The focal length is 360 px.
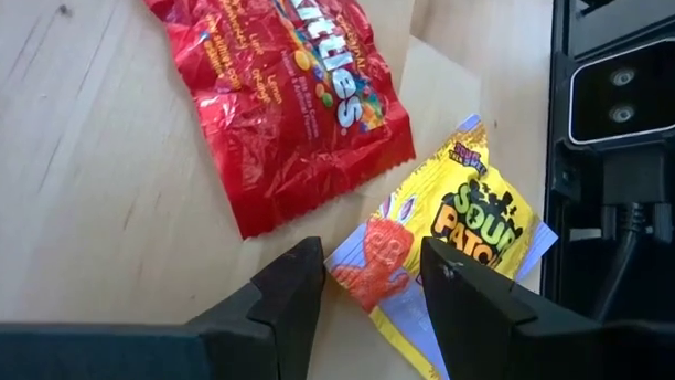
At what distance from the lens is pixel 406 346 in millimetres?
122

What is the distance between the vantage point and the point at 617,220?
0.514 feet

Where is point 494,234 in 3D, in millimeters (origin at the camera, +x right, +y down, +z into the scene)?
(58, 17, 131)

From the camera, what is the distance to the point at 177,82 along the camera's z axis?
0.321 ft

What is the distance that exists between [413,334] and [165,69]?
0.372ft

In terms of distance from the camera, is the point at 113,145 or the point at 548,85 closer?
the point at 113,145

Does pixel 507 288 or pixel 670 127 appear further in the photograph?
pixel 670 127

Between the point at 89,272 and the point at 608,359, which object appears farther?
the point at 89,272

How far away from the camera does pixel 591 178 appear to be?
172mm

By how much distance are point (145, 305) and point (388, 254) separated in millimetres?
70

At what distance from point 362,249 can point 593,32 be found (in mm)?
184

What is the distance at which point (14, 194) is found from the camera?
0.08 meters

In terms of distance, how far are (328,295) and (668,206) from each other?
0.15 m

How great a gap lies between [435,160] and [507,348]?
0.267 ft

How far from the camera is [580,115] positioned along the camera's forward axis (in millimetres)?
169

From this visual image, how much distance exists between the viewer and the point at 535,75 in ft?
0.60

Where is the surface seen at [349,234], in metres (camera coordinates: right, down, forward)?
(0.004, 0.015, 0.118)

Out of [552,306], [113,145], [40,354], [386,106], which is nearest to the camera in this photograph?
[40,354]

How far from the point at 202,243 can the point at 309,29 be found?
72 millimetres

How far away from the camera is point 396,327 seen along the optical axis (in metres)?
0.12

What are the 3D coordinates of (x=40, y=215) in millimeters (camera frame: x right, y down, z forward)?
(-67, 6, 80)

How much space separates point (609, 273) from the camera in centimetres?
15.5

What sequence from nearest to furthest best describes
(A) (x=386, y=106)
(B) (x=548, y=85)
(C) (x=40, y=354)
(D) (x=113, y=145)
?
(C) (x=40, y=354)
(D) (x=113, y=145)
(A) (x=386, y=106)
(B) (x=548, y=85)
